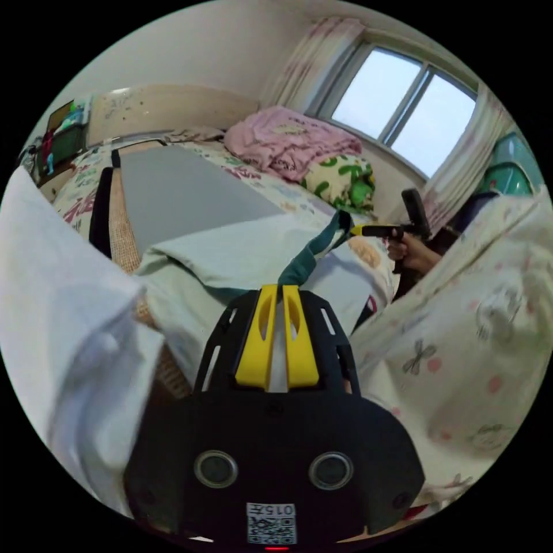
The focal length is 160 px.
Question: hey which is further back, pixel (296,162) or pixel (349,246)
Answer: Of pixel (296,162) and pixel (349,246), the one farther from the camera is pixel (296,162).

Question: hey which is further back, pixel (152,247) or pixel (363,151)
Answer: Of pixel (152,247) and pixel (363,151), the one farther from the camera is pixel (363,151).

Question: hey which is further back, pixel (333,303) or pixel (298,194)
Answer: Of pixel (333,303) and pixel (298,194), the one farther from the camera is pixel (298,194).

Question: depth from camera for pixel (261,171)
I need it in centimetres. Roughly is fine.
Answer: The depth of pixel (261,171) is 96 cm.

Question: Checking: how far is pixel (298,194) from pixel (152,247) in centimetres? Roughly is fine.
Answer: The distance from pixel (298,194) to pixel (152,247) is 86 cm.

